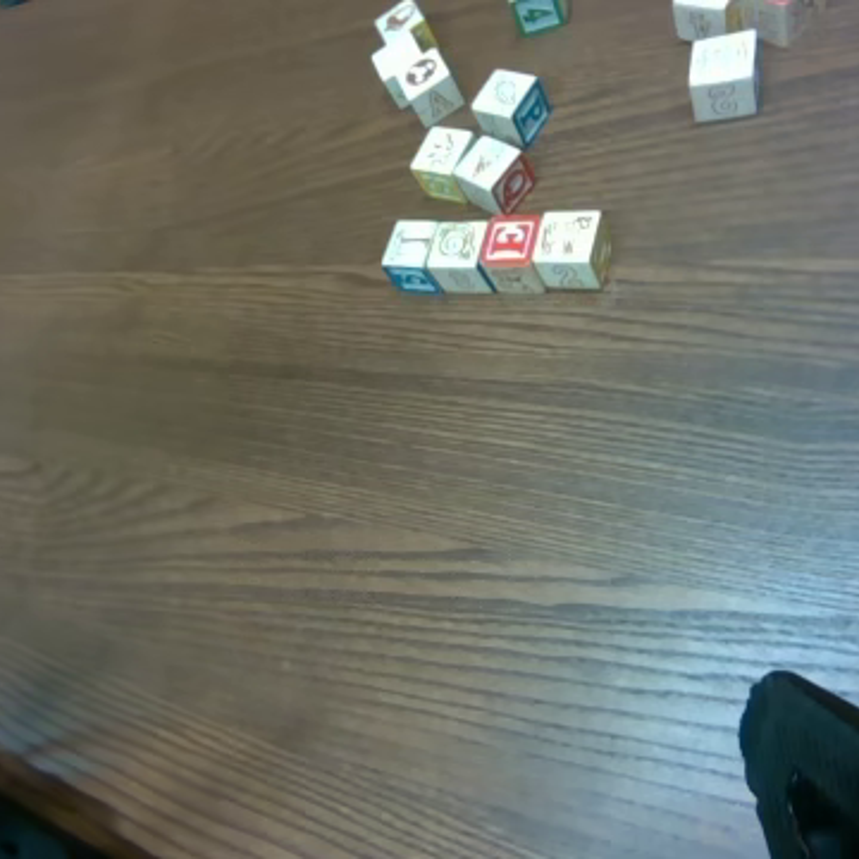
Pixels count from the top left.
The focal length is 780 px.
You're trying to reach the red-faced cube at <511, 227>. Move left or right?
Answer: right
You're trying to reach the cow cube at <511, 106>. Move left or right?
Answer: right
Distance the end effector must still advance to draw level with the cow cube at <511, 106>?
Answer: 41.0 centimetres
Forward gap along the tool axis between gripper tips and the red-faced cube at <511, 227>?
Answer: 34.7 centimetres
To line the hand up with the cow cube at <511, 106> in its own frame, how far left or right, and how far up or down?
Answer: 7.6 centimetres to the right and 5.4 centimetres up
